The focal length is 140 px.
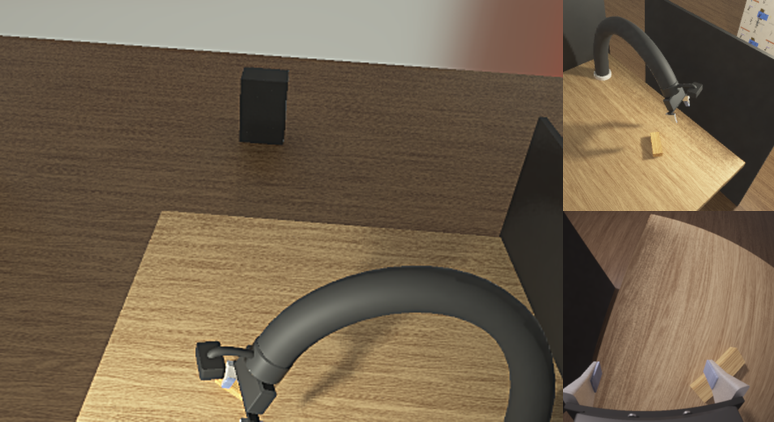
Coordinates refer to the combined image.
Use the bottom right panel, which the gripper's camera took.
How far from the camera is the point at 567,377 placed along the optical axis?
0.601 m

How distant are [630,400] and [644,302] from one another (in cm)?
18.2

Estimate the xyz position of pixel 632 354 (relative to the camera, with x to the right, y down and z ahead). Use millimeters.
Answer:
(-59, 66, 226)

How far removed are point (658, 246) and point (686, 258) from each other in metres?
0.062

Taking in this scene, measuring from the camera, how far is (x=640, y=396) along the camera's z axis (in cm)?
22.0

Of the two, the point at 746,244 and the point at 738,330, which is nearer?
the point at 738,330

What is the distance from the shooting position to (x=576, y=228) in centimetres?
108.5

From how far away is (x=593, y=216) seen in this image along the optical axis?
1130 millimetres

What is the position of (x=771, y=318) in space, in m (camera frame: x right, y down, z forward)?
(0.257, 0.006, 0.284)

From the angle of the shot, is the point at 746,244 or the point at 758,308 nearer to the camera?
the point at 758,308

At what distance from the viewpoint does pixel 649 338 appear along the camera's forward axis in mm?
234

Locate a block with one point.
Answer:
[727,364]

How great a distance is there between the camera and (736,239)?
4.464ft

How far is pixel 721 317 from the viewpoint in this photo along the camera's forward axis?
26.0cm

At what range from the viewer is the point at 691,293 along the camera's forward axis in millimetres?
255

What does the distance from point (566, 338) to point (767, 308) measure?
77.1 cm

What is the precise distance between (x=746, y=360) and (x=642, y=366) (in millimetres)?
216
